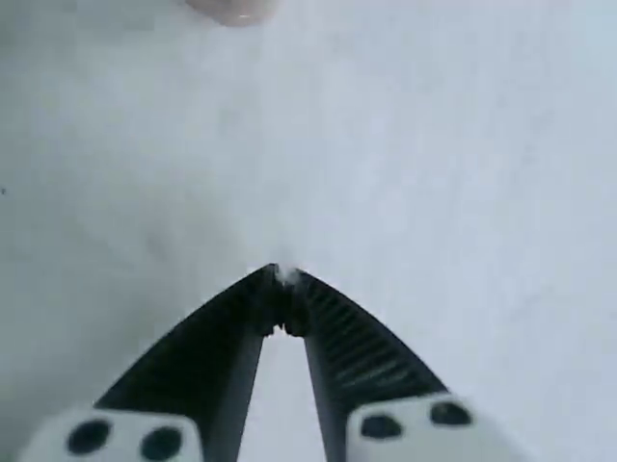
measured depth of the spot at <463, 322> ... 0.213 meters
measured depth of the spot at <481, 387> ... 0.212 meters
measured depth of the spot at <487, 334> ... 0.216 meters
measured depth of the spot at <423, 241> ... 0.214 meters
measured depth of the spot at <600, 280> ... 0.240 meters
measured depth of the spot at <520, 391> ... 0.217 meters
